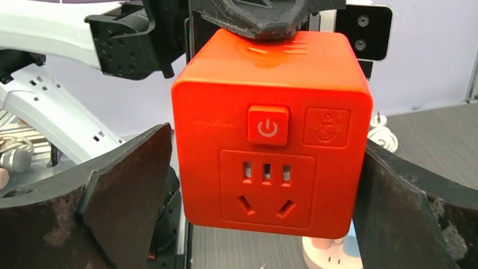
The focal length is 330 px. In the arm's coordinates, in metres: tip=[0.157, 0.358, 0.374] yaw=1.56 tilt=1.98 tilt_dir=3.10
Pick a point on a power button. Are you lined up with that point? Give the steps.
Power button: at (267, 117)
Going straight down, the gripper lands at: (254, 135)
Error right in the image ≈ 0.007 m
Error up in the image ≈ -0.041 m (measured in the arm's xy plane; from this camera angle, the point appears above the landing spot)
Image right, in the arm's axes = (cos(yaw), sin(yaw)) = (cos(1.56), sin(1.56)) = (0.011, 1.000)
Image up, in the arm's axes = (-sin(yaw), cos(yaw)) = (-1.000, 0.011)
Move = error right * image right + error up * image up = 0.007 * (0.011, 1.000) + (-0.041) * (-1.000, 0.011) = (0.041, 0.007) m
New position = tip + move = (0.157, 0.358) + (0.041, 0.007) = (0.198, 0.365) m
Length of the move = sqrt(0.041^2 + 0.007^2) = 0.042 m
Lined up (within 0.02 m)? 0.042 >= 0.02, so no
